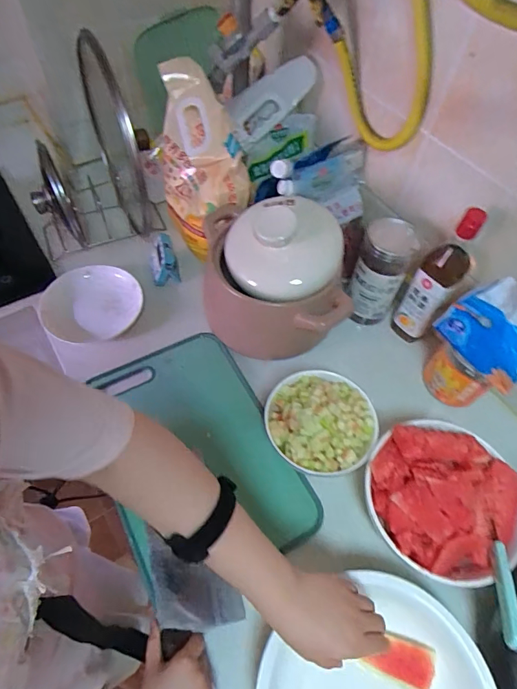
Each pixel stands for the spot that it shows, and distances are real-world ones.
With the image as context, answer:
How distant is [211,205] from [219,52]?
0.819 feet

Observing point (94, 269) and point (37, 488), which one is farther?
point (94, 269)

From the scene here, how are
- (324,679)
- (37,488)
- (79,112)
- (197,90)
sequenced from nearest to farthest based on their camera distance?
1. (324,679)
2. (37,488)
3. (197,90)
4. (79,112)

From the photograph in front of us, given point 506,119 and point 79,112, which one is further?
point 79,112

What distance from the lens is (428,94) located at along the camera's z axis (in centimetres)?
57.8

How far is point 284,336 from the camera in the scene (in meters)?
0.649

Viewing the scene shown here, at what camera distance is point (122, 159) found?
87.0 centimetres

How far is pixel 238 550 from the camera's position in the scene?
376mm

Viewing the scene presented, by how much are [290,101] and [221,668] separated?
85.0cm

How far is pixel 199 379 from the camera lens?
0.698 metres

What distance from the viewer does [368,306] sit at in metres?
0.724

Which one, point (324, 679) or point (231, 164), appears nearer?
point (324, 679)

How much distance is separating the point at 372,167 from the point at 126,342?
0.517 meters

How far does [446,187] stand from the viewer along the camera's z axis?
635 mm

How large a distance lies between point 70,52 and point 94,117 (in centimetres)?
18.3

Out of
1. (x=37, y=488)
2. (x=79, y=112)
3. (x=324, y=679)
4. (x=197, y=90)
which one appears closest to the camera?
(x=324, y=679)

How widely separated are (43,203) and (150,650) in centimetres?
72.0

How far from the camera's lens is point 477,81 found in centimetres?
53.1

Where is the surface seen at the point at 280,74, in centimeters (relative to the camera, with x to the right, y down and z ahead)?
(3.7, -46.3, 73.6)

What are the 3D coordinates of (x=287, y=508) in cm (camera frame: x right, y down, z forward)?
(4.0, 22.8, 59.5)

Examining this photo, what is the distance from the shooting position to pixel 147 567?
0.534 meters

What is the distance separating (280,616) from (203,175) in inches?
25.78

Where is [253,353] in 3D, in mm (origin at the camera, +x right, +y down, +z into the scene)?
(-9, 14, 694)
